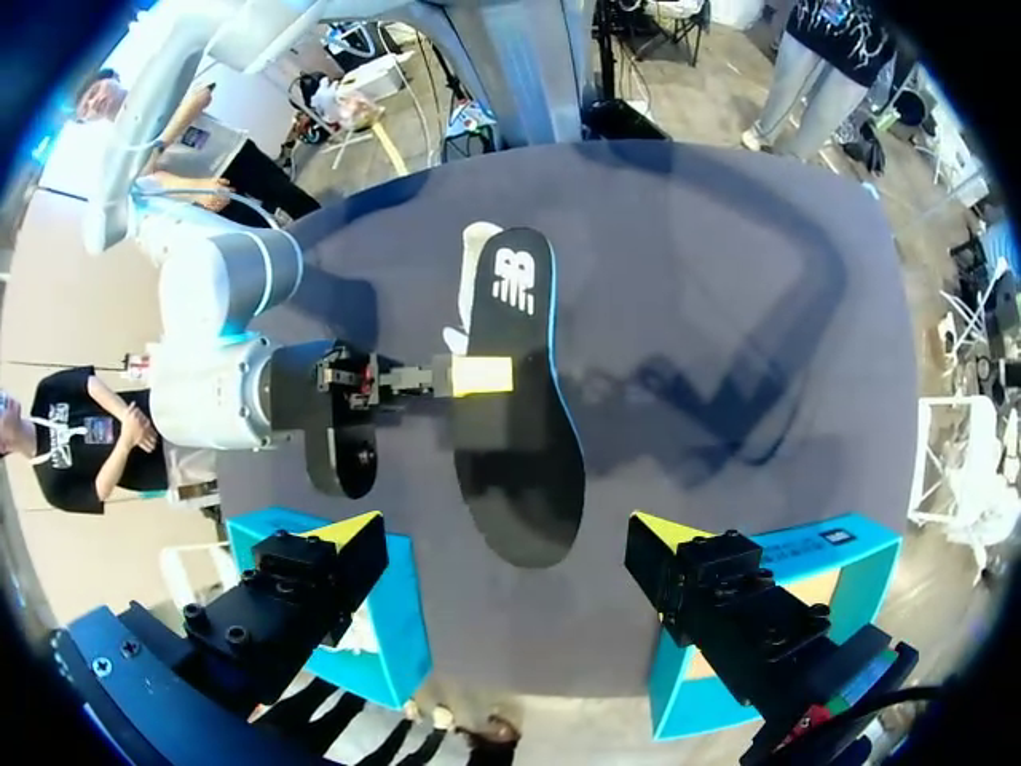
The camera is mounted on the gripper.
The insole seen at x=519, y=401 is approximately 73 mm in width.
